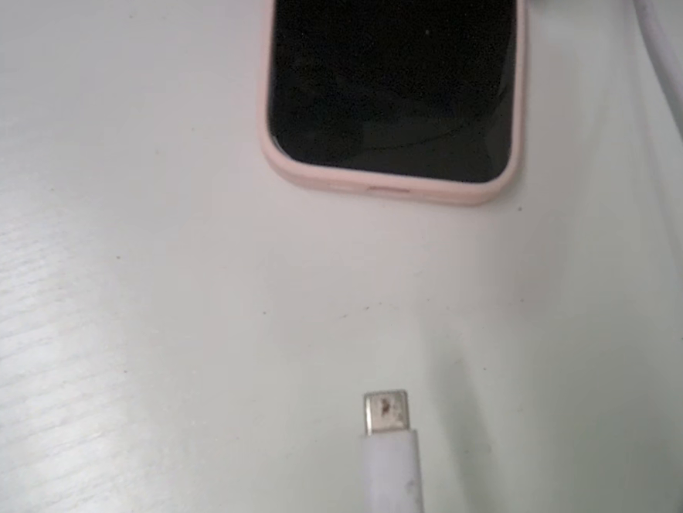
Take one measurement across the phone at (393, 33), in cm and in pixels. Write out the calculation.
Physical size ≈ 8.0 cm
Opposite edges: (269, 30), (523, 37)
Apparent size = sqrt((523 - 269)^2 + (37 - 30)^2) = 254 px
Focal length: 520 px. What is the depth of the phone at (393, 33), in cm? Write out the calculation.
Distance = focal length * physical size / apparent size = 520 * 8.0 / 254 = 16.4 cm
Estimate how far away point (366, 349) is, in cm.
15.5
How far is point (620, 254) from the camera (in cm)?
17.4
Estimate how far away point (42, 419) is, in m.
0.14
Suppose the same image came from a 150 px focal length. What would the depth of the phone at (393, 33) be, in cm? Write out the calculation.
Distance = focal length * physical size / apparent size = 150 * 8.0 / 254 = 4.7 cm
